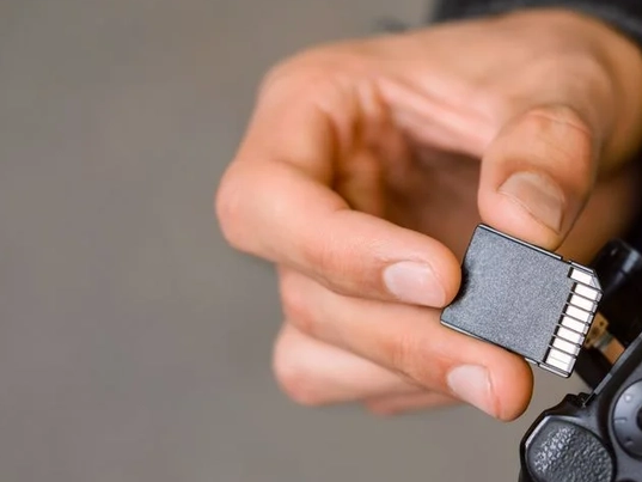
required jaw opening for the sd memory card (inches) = 1.0
